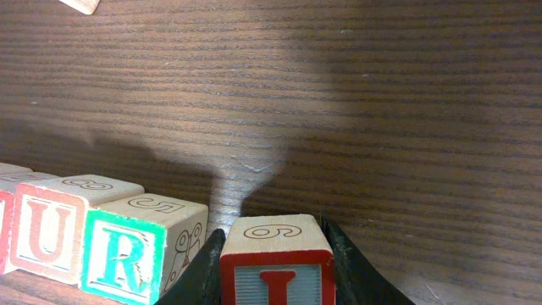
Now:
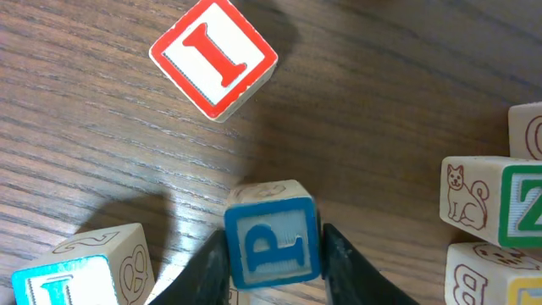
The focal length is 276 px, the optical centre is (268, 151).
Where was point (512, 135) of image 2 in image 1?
out of view
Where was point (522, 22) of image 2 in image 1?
out of view
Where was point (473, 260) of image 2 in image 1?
out of view
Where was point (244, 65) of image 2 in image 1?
out of view
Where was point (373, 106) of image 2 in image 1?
out of view
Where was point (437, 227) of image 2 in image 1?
out of view
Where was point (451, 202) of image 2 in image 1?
out of view
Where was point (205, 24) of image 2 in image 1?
out of view
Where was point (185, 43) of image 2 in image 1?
out of view
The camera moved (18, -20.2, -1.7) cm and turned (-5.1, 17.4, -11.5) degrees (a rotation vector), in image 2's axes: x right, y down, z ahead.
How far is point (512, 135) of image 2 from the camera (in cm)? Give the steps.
In image 1: out of view, so can't triangulate
Estimated depth: about 12.3 cm
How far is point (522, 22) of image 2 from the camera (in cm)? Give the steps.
In image 1: out of view, so can't triangulate
Estimated depth: about 12.2 cm
